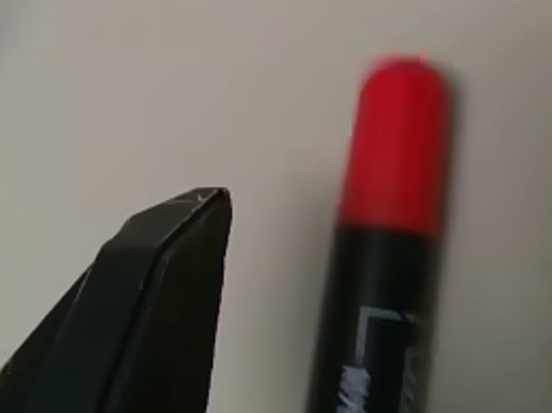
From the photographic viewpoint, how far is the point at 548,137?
0.15 m

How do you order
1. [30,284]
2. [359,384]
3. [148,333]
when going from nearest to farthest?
1. [148,333]
2. [359,384]
3. [30,284]

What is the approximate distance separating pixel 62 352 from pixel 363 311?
6.3 cm

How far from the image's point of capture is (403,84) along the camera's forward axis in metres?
0.15

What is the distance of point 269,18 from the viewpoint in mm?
174

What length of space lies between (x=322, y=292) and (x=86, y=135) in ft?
0.21

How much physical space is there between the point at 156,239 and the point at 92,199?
0.07 meters

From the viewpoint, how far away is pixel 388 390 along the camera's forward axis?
141mm

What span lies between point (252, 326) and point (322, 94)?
0.05 meters

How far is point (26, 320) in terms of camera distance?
6.87 inches

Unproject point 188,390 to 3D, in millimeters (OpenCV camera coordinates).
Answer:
(-11, 23, 110)

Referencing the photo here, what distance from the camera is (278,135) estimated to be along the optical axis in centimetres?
16.9

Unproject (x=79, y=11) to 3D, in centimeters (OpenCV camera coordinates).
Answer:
(-4.1, -4.2, 18.6)

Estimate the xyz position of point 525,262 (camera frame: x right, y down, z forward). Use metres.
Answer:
(0.046, 0.010, 0.150)

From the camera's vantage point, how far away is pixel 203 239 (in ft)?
0.38

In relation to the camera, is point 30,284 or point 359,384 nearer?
point 359,384

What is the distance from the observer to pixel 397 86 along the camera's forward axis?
0.15m

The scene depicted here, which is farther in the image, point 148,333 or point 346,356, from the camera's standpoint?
point 346,356

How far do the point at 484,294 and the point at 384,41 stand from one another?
54 mm

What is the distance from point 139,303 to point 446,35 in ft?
0.31

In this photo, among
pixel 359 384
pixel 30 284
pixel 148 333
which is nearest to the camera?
pixel 148 333

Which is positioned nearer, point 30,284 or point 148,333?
point 148,333

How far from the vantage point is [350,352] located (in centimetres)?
14.3
